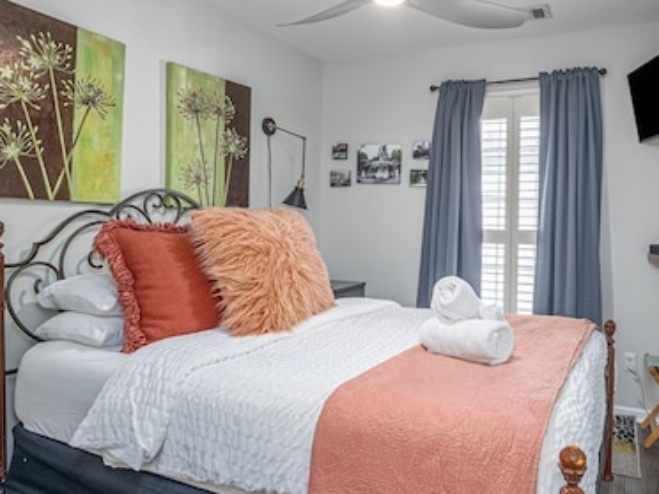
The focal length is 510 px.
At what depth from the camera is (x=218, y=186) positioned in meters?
3.37

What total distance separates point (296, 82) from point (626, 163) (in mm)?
2512

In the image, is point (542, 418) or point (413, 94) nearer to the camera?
point (542, 418)

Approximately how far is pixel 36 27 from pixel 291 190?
6.54 ft

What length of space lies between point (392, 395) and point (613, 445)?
6.91ft

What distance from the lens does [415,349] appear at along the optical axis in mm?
2022

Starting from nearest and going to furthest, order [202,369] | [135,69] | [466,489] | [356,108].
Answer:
[466,489]
[202,369]
[135,69]
[356,108]

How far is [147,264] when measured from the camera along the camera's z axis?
2.28 m

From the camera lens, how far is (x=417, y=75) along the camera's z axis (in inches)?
154

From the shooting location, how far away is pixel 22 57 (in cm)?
238

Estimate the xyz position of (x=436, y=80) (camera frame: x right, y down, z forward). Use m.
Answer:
(0.84, -1.29, 3.82)

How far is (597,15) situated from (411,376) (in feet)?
8.84

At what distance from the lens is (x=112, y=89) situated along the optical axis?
274 centimetres

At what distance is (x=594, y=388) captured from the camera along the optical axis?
1729 mm

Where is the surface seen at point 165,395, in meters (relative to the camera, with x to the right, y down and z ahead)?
(-0.51, 0.48, 1.80)

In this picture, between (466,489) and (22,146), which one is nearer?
(466,489)

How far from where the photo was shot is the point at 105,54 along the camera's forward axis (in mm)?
2691

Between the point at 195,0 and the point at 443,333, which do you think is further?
the point at 195,0

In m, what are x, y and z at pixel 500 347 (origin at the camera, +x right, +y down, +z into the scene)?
(0.61, 0.36, 1.78)

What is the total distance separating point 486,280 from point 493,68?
157 centimetres

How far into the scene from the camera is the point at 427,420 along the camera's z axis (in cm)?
136

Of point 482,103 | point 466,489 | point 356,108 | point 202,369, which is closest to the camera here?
point 466,489

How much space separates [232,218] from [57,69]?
1025 millimetres
